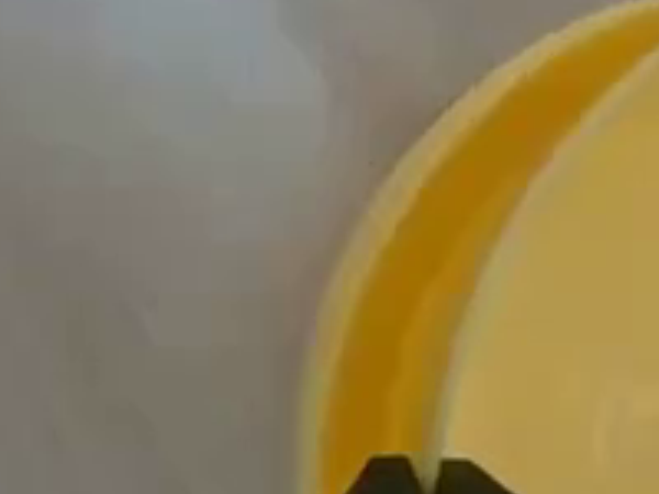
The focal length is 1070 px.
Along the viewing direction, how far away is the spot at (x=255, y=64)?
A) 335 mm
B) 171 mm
B) 171 mm
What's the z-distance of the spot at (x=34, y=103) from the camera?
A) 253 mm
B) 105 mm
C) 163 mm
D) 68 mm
C) 163 mm
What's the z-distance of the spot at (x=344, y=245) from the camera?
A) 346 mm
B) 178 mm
B) 178 mm
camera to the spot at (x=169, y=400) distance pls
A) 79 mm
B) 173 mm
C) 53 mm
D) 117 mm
B) 173 mm
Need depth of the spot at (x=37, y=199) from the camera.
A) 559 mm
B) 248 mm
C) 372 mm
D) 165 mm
D) 165 mm
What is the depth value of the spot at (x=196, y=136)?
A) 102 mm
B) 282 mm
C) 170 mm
C) 170 mm
